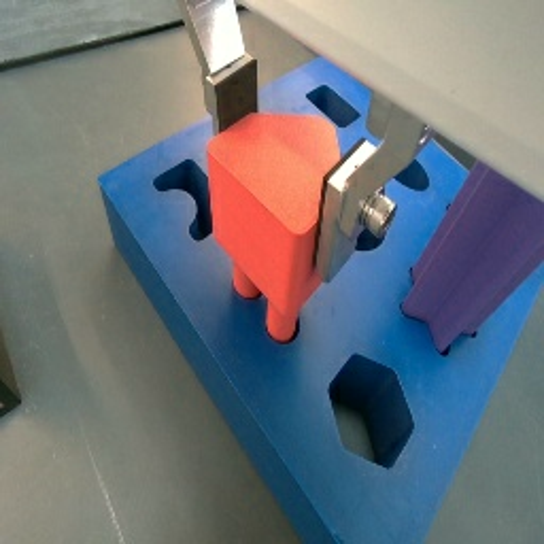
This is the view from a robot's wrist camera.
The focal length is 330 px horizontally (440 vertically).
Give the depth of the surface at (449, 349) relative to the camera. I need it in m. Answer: Approximately 0.185 m.
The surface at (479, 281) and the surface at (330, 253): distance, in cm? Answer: Approximately 7.9 cm.
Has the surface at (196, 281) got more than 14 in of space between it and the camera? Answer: No.
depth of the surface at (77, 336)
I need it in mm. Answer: Approximately 212 mm.
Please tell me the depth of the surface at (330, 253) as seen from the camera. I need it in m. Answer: Approximately 0.128 m.
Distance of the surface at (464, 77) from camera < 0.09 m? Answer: Yes.
